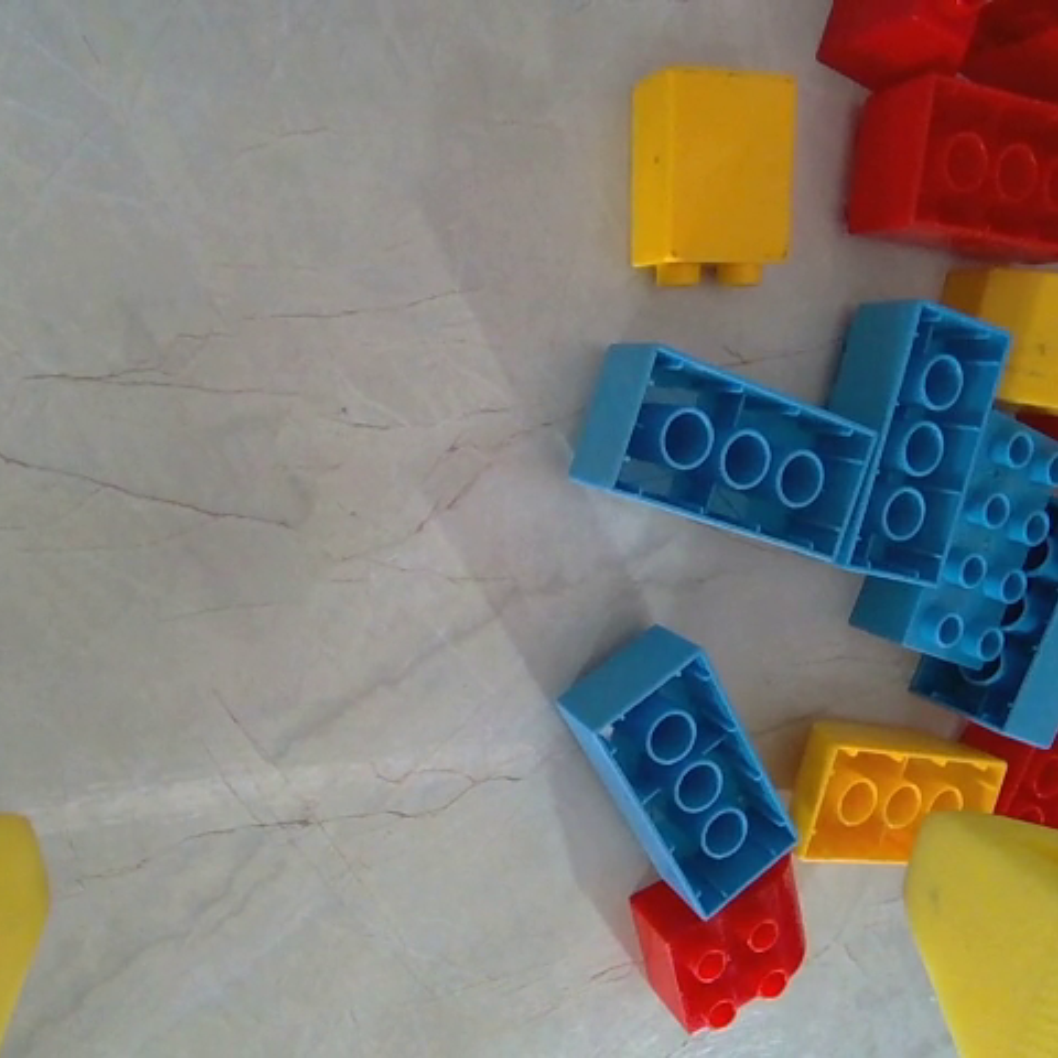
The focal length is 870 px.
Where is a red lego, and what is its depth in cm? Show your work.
Position in the image: (708, 968)
Edge pixels: (646, 964), (802, 934)
Span in the image = sqrt((802 - 646)^2 + (964 - 934)^2) = 159 px
Real span: about 4.2 cm
Depth = focal length * real span / span in the image = 870 * 4.2 / 159 = 23.0 cm
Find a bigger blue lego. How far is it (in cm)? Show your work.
Position in the image: (660, 732)
Edge pixels: (615, 655), (752, 879)
Span in the image = sqrt((752 - 615)^2 + (879 - 655)^2) = 263 px
Real span: about 6.6 cm
Depth = focal length * real span / span in the image = 870 * 6.6 / 263 = 21.8 cm
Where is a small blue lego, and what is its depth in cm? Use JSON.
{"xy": [1017, 695], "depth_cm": 22.1}
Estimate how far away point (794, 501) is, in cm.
19.4
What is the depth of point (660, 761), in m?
0.194
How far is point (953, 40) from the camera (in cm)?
17.9
